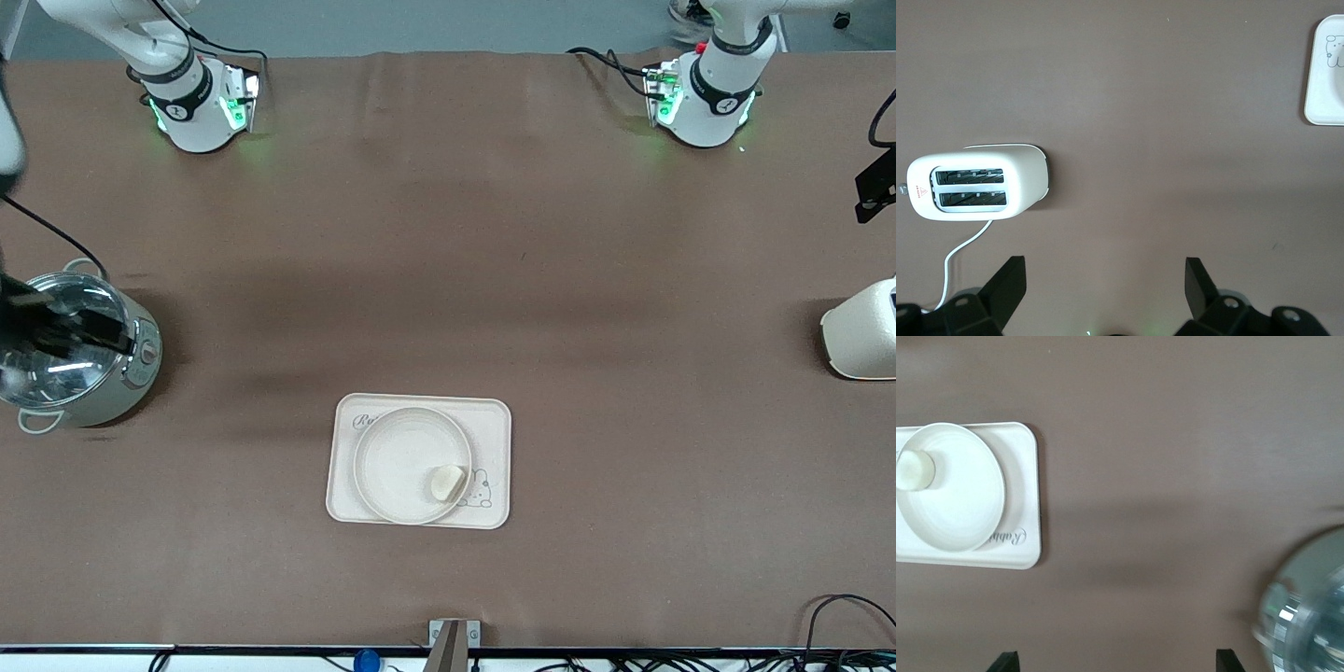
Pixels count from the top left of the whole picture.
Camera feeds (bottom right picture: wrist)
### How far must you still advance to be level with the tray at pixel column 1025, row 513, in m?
About 0.353 metres.

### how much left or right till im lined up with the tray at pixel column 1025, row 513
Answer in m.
Left: 0.160 metres.

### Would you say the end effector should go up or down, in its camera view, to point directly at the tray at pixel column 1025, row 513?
Up.

